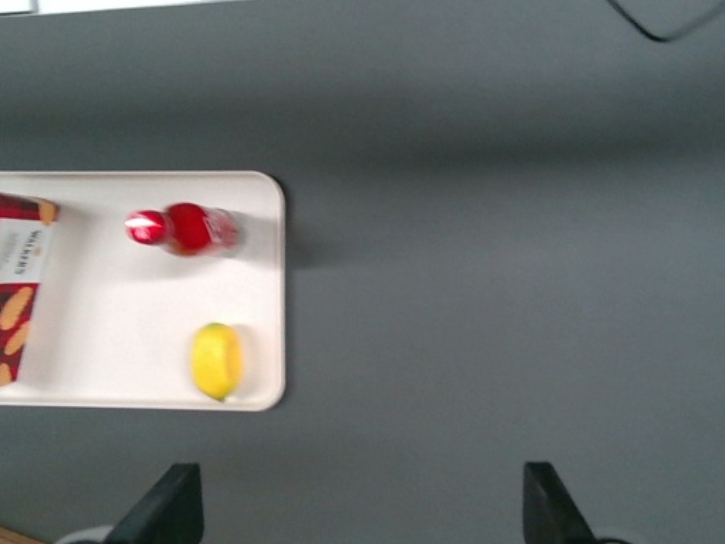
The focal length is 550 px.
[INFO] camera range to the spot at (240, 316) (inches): 24.7
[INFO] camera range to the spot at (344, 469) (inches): 24.5
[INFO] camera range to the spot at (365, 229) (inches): 24.1
